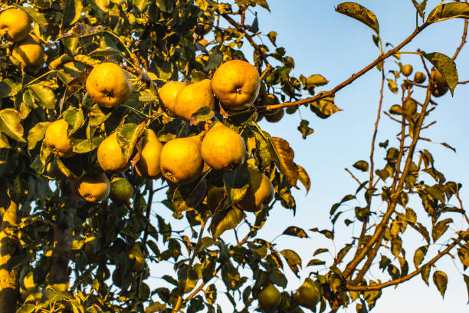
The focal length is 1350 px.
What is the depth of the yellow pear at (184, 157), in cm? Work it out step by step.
Edges: (181, 137), (181, 184)
Real size ≈ 6.9 cm
Size in the image = 184 − 137 = 47 px
Distance = focal length × real size / size in the image = 1350 × 6.9 / 47 = 198.2 cm
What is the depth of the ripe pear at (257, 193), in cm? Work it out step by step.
Edges: (260, 172), (246, 211)
Real size ≈ 6.5 cm
Size in the image = √((260 − 246)² + (211 − 172)²) = 41 px
Distance = focal length × real size / size in the image = 1350 × 6.5 / 41 = 214.0 cm
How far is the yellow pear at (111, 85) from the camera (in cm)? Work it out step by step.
Edges: (85, 86), (131, 86)
Real size ≈ 7.1 cm
Size in the image = 131 − 85 = 46 px
Distance = focal length × real size / size in the image = 1350 × 7.1 / 46 = 208.4 cm
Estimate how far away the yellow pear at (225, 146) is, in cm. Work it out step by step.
Edges: (218, 121), (218, 170)
Real size ≈ 7.2 cm
Size in the image = 170 − 121 = 49 px
Distance = focal length × real size / size in the image = 1350 × 7.2 / 49 = 198.4 cm
